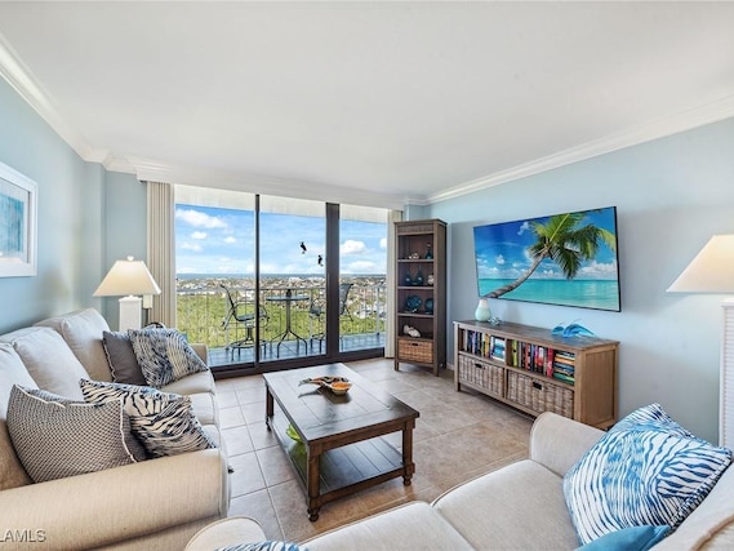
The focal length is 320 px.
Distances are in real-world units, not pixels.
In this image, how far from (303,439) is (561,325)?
8.13ft

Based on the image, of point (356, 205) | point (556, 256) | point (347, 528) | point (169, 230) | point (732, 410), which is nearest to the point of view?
point (347, 528)

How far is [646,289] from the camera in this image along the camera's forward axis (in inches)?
95.3

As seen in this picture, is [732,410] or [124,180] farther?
[124,180]

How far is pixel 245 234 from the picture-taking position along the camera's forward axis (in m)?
4.09

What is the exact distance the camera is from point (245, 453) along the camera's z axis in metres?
2.27

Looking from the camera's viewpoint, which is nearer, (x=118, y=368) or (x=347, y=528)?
(x=347, y=528)

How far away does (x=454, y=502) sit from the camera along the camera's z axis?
1.17 metres

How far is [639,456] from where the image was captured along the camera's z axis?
2.95ft

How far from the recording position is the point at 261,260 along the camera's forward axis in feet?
13.5

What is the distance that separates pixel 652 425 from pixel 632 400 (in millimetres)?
1987

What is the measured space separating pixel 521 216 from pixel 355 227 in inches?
87.6

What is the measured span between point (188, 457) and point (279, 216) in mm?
3481

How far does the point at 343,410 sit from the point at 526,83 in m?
2.23

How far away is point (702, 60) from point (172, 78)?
9.41 ft

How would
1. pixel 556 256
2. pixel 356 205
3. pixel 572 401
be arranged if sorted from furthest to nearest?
pixel 356 205 → pixel 556 256 → pixel 572 401

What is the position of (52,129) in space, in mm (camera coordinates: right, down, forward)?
(-2267, -1050, 2318)

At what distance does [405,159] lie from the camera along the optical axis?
10.3ft

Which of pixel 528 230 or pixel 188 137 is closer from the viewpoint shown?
pixel 188 137

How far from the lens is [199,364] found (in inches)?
97.4

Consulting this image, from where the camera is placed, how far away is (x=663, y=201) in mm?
2329

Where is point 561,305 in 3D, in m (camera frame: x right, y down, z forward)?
(1.81, 0.28, 2.96)

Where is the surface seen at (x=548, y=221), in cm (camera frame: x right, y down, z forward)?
(169, -50, 297)
